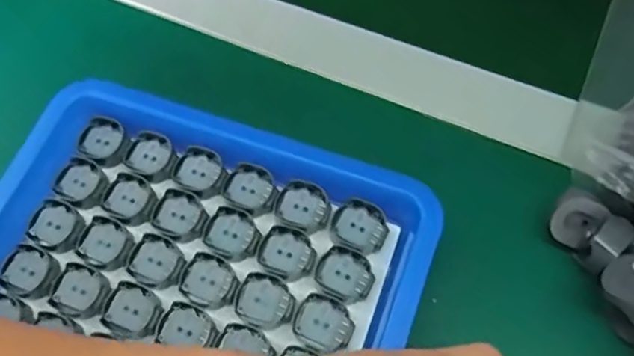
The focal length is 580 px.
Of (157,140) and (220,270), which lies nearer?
(220,270)

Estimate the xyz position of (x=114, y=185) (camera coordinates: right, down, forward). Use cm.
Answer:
(-10.8, 0.4, 30.6)

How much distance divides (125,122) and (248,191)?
8.1 centimetres

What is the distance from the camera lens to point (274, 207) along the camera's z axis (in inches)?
11.72

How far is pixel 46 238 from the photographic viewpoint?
0.977ft

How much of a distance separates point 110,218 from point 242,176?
7.1 centimetres

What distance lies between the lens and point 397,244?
0.961ft

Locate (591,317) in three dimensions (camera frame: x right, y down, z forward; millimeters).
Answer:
(134, 68, 281)

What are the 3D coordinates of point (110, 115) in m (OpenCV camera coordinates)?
(-0.115, -0.035, 0.319)

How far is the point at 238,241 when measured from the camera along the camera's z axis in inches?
11.52

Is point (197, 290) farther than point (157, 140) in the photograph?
No

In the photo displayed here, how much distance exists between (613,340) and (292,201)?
0.549 ft

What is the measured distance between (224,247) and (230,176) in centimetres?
3.9

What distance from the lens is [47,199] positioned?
0.992 feet

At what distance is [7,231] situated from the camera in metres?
0.293

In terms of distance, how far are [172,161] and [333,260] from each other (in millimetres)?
102

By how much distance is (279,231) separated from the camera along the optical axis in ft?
0.955

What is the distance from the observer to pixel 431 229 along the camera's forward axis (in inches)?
10.68

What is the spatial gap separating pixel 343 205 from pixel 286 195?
0.030 metres

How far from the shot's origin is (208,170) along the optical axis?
1.012ft
